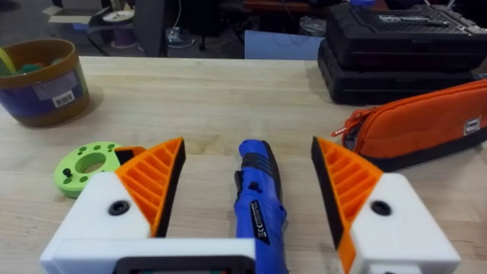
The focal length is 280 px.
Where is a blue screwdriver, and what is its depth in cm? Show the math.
Location: (259, 202)
Endpoints: (233, 207), (283, 206)
Size in the image = √((283 − 233)² + (207 − 206)²) = 50 px
Actual size ≈ 5.3 cm
Depth = focal length × actual size / size in the image = 280 × 5.3 / 50 = 29.7 cm
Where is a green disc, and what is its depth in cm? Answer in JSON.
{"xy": [87, 164], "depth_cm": 38.2}
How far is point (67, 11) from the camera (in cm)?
292.7
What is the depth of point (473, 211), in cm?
33.0
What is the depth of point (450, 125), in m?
0.36
